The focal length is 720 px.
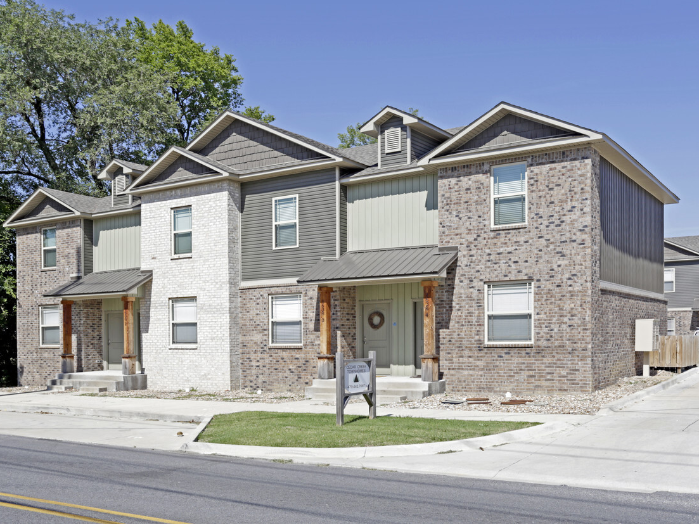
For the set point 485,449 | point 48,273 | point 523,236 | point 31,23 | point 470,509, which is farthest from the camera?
point 31,23

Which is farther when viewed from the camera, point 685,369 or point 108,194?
point 108,194

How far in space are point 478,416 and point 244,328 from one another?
32.0 feet

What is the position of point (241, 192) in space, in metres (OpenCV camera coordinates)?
(-3.43, -2.21, 22.89)

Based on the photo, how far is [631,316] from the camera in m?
20.9

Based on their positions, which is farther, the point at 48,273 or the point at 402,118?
the point at 48,273

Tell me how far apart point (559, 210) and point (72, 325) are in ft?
60.0

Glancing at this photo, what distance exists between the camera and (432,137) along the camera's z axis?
863 inches

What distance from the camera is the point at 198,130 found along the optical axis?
4331 cm

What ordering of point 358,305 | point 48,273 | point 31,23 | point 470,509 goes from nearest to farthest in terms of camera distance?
point 470,509 → point 358,305 → point 48,273 → point 31,23

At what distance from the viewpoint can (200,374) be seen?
22.6m

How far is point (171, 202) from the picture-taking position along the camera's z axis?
23652 millimetres

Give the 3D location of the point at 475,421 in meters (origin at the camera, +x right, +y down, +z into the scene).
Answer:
(2.37, 3.00, 13.61)

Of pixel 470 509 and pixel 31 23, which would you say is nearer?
pixel 470 509

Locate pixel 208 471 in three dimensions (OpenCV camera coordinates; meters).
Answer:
(-1.98, 2.93, 10.11)

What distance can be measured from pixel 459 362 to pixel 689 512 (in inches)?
435

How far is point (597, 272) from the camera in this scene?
17.7m

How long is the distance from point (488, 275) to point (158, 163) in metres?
11.8

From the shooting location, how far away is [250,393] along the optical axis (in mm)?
21506

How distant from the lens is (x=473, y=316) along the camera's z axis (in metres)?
18.4

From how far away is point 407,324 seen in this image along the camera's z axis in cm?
2073

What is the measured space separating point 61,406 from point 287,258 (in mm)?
7515

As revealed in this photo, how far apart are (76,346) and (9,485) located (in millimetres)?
18385
